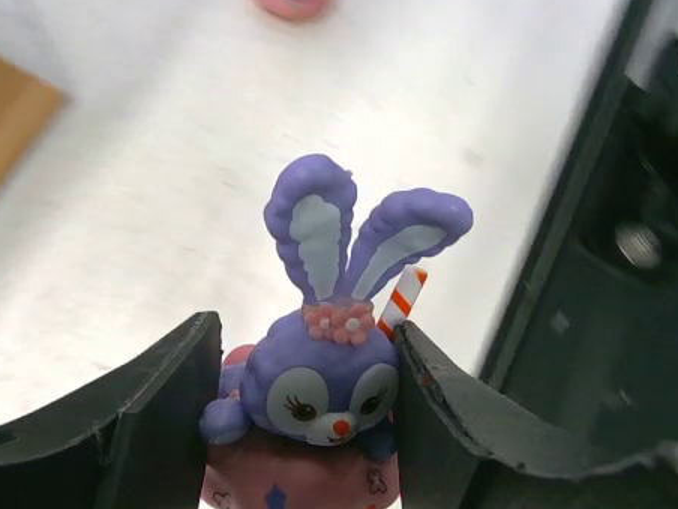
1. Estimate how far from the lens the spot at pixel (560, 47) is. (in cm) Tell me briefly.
Somewhere near 44.9 centimeters.
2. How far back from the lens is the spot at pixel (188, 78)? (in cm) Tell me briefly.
Maybe 38.2 centimeters.
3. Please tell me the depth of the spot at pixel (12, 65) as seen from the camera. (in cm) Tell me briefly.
35.1 centimeters, roughly.
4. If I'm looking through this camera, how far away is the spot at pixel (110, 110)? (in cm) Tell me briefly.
About 36.6 centimeters.
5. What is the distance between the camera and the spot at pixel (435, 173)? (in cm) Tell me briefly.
40.1 centimeters or so.
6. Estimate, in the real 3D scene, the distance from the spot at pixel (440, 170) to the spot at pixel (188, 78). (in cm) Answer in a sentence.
That's roughly 17.7 centimeters.
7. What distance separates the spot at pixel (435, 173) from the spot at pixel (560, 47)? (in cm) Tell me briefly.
Roughly 15.2 centimeters.
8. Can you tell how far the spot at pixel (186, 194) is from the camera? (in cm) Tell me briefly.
Depth: 36.3 centimeters.
